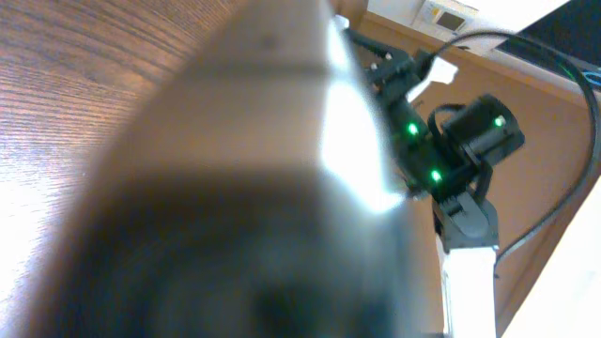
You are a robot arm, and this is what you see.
Input: Is the spot at pixel (205, 23) farther from the camera than the spot at pixel (468, 220), or is it the other way around?
(A) the spot at pixel (205, 23)
(B) the spot at pixel (468, 220)
Output: (B) the spot at pixel (468, 220)
Input: Say which is nearer to the lens: the spot at pixel (565, 116) or the spot at pixel (19, 200).
(A) the spot at pixel (565, 116)
(B) the spot at pixel (19, 200)
Output: (B) the spot at pixel (19, 200)
Input: Find the depth of the spot at pixel (449, 223).
(A) 172 millimeters
(B) 336 millimeters
(C) 657 millimeters
Output: (B) 336 millimeters
Input: Calculate the distance from the spot at pixel (19, 200) to the spot at pixel (449, 223).
(A) 189 millimeters
(B) 357 millimeters
Output: (B) 357 millimeters
Input: dist the spot at pixel (468, 220) to the spot at pixel (447, 200)?
(A) 62 millimeters
(B) 284 millimeters
(C) 29 millimeters
(D) 133 millimeters
Output: (C) 29 millimeters
Input: The spot at pixel (205, 23) to the spot at pixel (507, 136), how far?
(A) 314 millimeters
(B) 576 millimeters
Output: (A) 314 millimeters
Input: What is the depth value of the spot at pixel (447, 200)?
(A) 336 millimeters
(B) 528 millimeters
Output: (A) 336 millimeters
Input: depth of the spot at pixel (507, 136)
(A) 597 millimeters
(B) 94 millimeters
(C) 174 millimeters
(D) 322 millimeters
Output: (D) 322 millimeters
